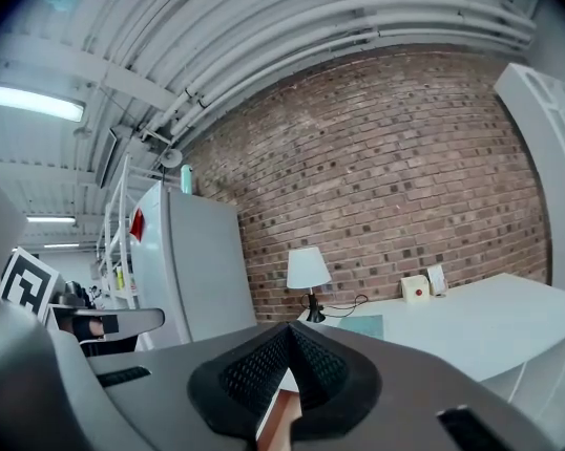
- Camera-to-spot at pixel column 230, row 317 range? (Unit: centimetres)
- 77.8 centimetres
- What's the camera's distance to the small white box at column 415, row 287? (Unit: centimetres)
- 54.3 centimetres
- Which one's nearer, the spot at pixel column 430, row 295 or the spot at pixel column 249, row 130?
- the spot at pixel column 430, row 295
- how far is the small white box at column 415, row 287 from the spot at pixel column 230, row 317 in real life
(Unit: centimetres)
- 96.0 centimetres
